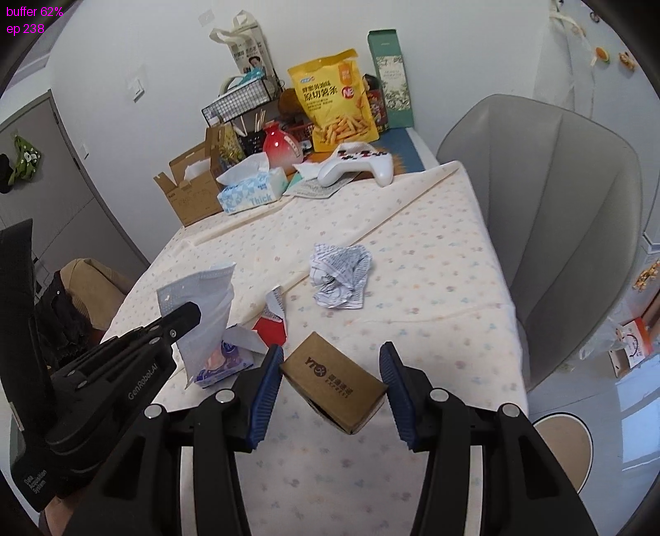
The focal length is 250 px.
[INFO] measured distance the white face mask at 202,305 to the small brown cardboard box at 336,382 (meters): 0.135
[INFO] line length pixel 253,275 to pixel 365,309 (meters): 0.178
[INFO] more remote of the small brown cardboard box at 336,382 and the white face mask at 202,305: white face mask
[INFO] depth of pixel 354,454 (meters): 0.167
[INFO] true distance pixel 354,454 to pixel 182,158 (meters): 0.724
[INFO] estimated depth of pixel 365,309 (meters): 0.263
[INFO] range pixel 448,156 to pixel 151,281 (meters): 0.703
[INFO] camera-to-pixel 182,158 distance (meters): 0.535
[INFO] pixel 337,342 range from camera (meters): 0.246
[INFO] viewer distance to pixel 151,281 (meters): 0.460
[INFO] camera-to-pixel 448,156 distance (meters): 0.456
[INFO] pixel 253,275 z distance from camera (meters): 0.355
